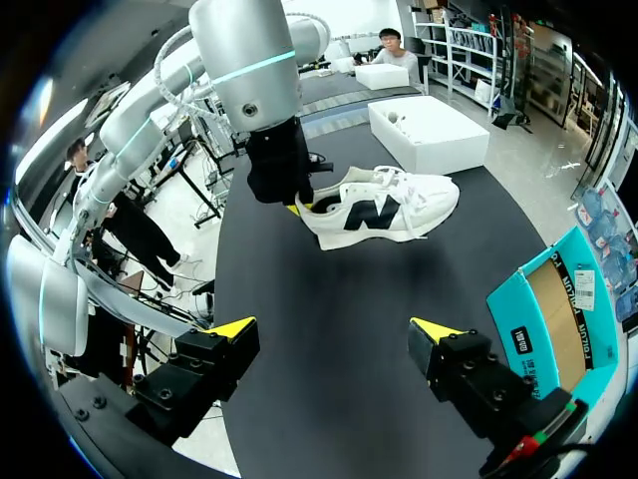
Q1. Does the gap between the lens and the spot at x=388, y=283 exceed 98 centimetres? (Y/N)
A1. N

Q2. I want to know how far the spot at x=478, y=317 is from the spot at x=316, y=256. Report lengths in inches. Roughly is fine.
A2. It's about 17 inches.

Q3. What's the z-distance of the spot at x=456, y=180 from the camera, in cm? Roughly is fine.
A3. Depth: 57 centimetres.

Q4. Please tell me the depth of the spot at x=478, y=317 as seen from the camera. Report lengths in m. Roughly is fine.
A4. I'd say 0.36 metres.

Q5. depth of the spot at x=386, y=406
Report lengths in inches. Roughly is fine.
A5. Close to 12 inches.

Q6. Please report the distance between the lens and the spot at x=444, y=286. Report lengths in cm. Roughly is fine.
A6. 42 centimetres from the camera.

